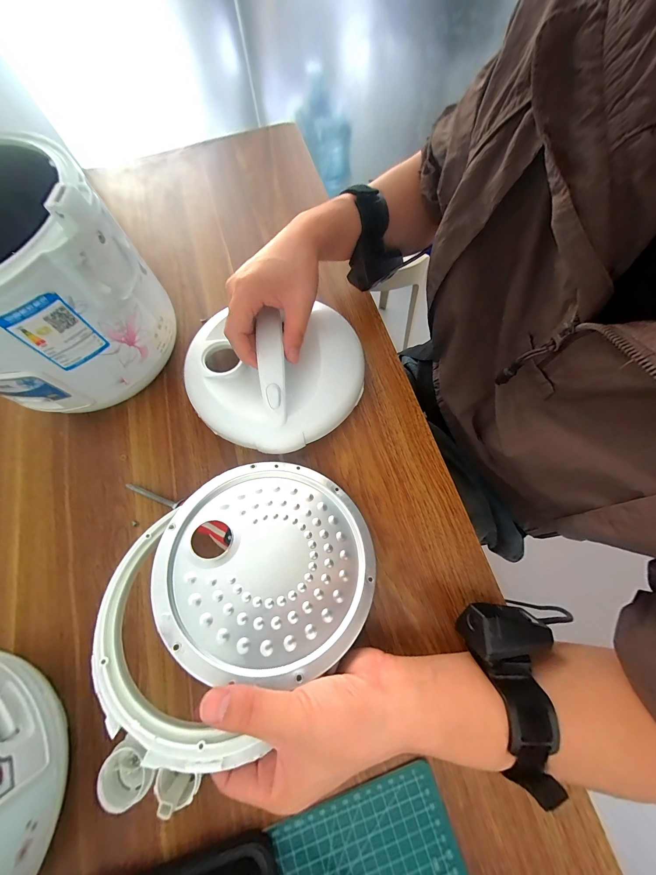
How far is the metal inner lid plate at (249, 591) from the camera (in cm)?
26.1
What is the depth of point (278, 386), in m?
0.29
